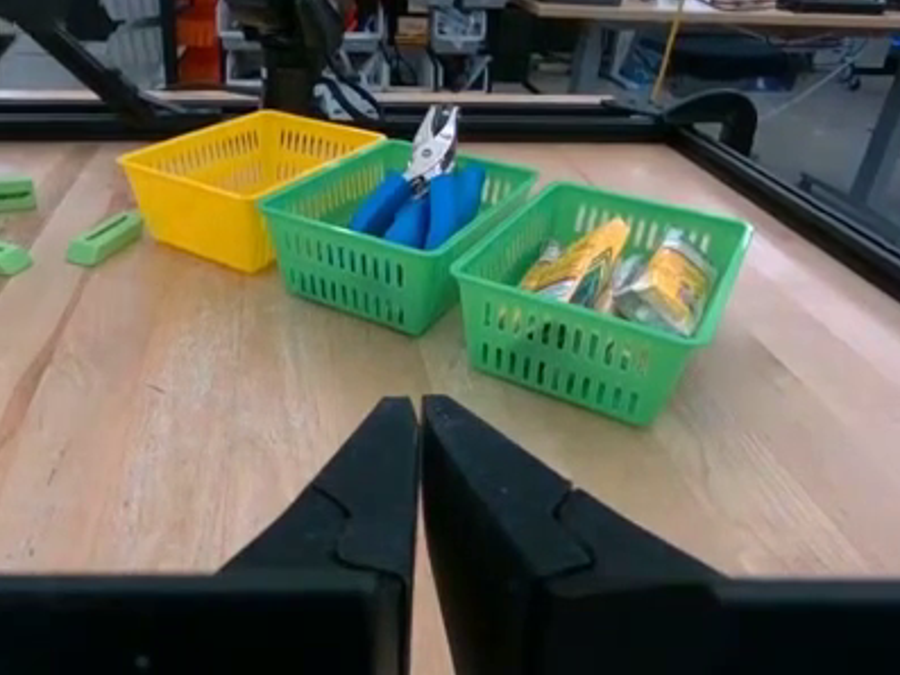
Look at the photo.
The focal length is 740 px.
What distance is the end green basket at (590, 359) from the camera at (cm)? about 32.1cm
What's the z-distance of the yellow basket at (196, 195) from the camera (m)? about 0.434m
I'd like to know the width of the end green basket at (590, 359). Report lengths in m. about 0.117m
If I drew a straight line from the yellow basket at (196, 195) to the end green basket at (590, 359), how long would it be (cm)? about 24.2cm
